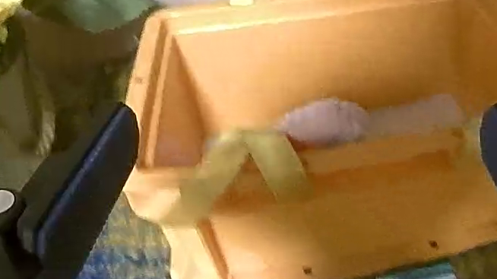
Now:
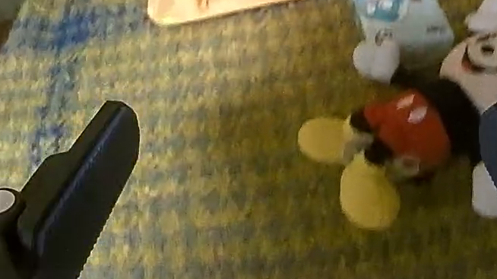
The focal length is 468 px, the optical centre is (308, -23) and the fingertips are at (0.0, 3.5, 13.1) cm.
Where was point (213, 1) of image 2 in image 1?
[239, 278]
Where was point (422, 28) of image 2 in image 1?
out of view
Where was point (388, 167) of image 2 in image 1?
out of view
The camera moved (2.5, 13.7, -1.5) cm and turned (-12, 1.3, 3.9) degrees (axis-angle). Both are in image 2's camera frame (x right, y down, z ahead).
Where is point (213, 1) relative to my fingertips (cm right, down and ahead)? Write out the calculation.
In image 1: (239, 278)
Lens distortion: too large to triangulate
Estimated depth ≈ 33.3 cm
Right of the camera = (x − centre x) × depth / focal length = (213 − 308) × 33.3 / 468 = -6.8 cm
Down from the camera = (y − centre y) × depth / focal length = (1 − (-23)) × 33.3 / 468 = 1.7 cm
From the fingertips = (right, down, depth) − fingertips = (-6.8, 1.7, 33.3) − (0.0, 3.5, 13.1) = (-6.8, -1.8, 20.2) cm
Between the fingers? no
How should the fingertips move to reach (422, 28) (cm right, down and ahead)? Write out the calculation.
In image 1: out of view, so can't triangulate
Estimated depth ≈ 27.2 cm
Right of the camera ≈ 6.8 cm
Down from the camera ≈ 3.0 cm
From the fingertips = (right, down, depth) − fingertips = (6.8, 3.0, 27.2) − (0.0, 3.5, 13.1) = (6.8, -0.5, 14.1) cm
Between the fingers? no
